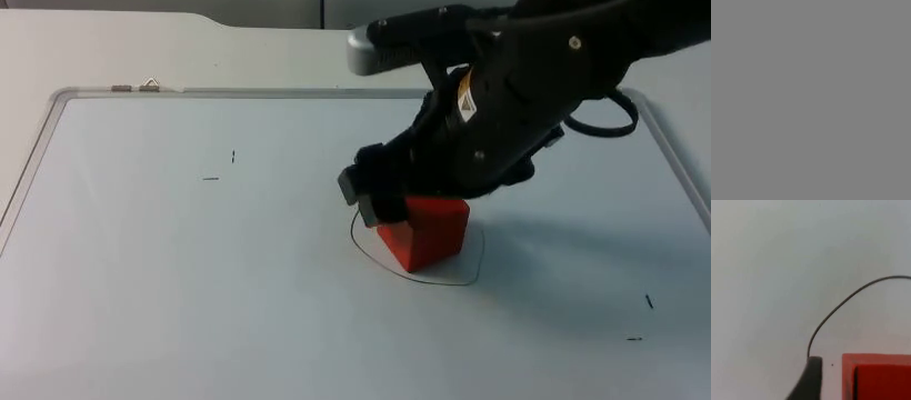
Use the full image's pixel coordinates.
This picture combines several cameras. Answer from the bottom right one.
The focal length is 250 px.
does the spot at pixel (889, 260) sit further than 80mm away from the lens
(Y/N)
Y
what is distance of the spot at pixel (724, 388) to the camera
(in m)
Around 0.162m
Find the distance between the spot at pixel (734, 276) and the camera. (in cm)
Around 16.9cm
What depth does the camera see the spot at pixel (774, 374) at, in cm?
Around 16.2cm
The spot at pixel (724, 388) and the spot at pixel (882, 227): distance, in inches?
Around 5.7in
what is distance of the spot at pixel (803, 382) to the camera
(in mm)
Around 89mm
